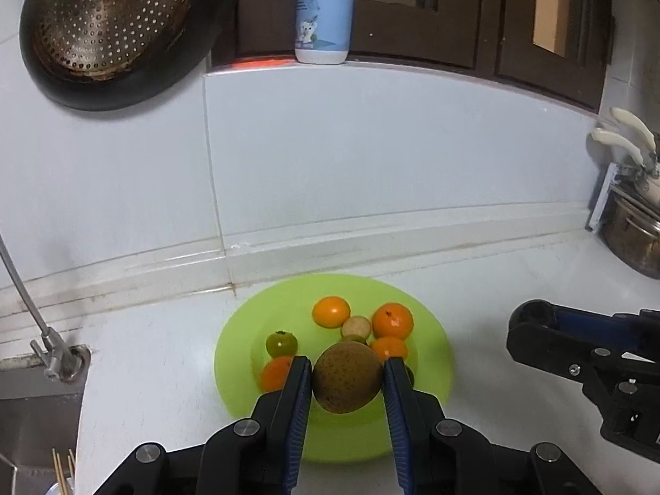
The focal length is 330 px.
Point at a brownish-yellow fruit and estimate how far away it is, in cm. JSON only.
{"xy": [346, 374], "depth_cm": 11.0}
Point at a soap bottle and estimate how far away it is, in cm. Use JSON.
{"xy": [322, 6], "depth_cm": 24.6}
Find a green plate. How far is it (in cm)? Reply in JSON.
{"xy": [358, 435], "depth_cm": 23.7}
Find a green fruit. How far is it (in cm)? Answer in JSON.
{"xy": [280, 342], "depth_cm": 28.9}
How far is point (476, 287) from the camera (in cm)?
41.1
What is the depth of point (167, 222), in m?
0.327
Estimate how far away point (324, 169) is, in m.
0.359
